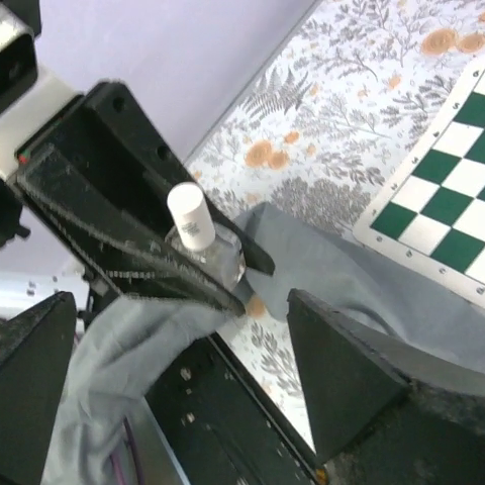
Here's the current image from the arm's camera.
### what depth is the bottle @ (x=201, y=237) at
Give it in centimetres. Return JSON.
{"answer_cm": 19.6}

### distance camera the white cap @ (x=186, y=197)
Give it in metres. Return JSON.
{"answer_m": 0.184}

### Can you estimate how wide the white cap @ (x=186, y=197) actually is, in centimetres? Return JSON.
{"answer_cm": 1.5}

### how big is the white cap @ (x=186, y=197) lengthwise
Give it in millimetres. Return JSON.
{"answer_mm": 32}

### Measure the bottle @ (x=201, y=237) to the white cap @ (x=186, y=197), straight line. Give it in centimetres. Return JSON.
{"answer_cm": 2.2}

